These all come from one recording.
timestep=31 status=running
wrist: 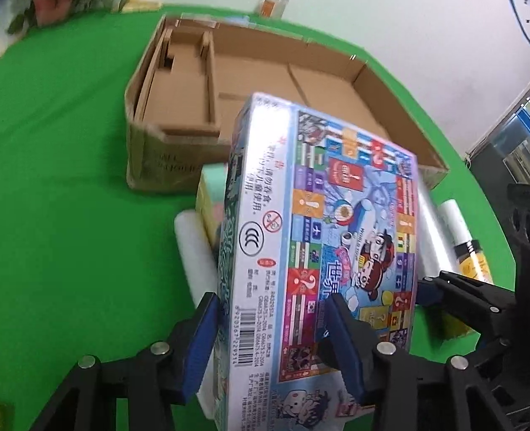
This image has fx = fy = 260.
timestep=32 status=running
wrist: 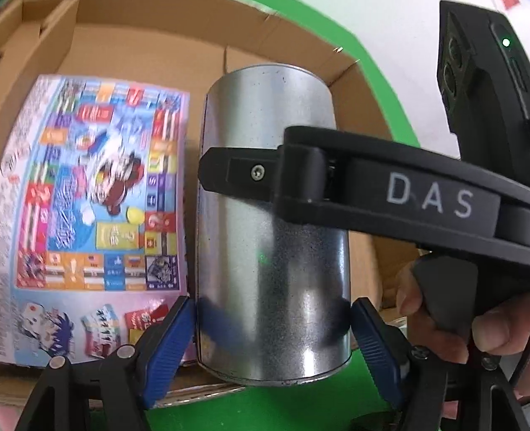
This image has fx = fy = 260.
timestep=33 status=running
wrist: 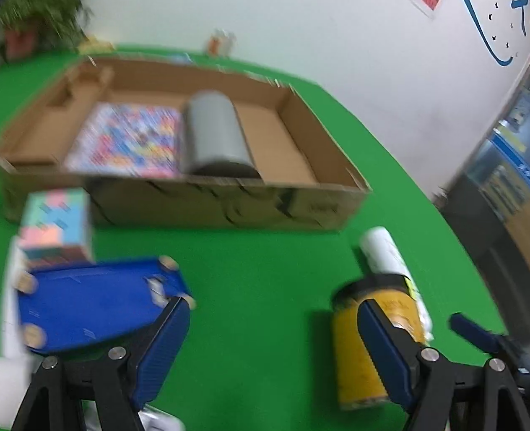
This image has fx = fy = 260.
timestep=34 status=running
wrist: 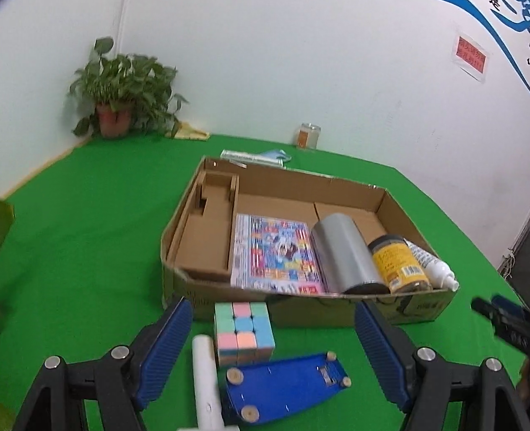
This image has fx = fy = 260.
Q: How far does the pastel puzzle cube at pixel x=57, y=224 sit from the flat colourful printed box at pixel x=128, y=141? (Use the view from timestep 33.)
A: Approx. 149 millimeters
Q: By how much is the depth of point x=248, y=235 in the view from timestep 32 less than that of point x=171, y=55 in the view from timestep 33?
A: 640 millimeters
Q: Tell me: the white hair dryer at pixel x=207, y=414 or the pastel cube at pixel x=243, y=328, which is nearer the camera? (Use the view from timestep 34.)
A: The white hair dryer
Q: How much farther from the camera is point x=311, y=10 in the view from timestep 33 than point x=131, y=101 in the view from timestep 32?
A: 647 millimeters
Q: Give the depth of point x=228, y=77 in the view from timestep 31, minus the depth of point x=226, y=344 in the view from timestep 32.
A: 278 millimeters
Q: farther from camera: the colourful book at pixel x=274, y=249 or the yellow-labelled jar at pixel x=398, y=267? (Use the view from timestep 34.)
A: The colourful book
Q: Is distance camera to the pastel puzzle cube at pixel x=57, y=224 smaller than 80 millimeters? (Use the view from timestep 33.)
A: Nope
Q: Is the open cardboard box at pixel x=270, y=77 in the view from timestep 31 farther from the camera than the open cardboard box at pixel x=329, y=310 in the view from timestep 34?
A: Yep
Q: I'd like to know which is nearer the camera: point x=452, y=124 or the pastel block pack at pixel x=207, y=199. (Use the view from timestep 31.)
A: The pastel block pack at pixel x=207, y=199
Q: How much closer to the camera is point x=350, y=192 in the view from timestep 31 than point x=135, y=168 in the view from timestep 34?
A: 540 millimeters
